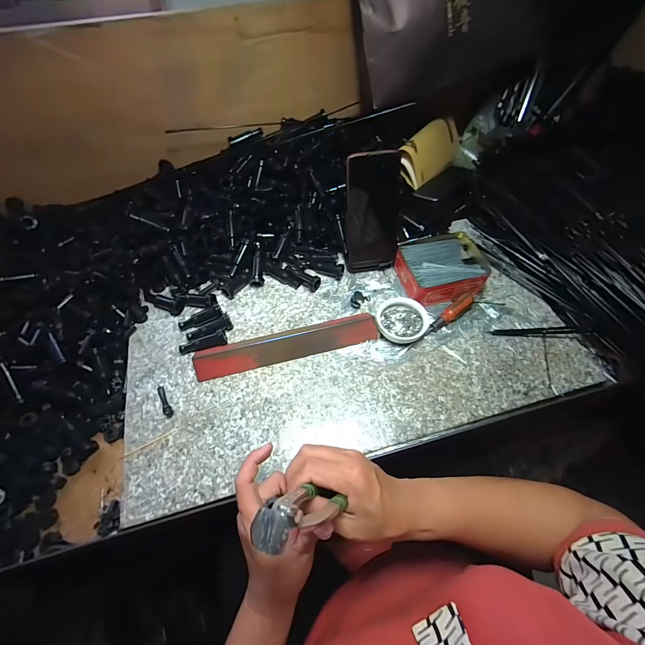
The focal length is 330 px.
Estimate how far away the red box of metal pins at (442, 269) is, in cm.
52.3
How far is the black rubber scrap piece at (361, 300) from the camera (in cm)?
50.6
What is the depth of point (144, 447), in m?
0.40
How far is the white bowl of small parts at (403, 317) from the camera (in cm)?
48.2
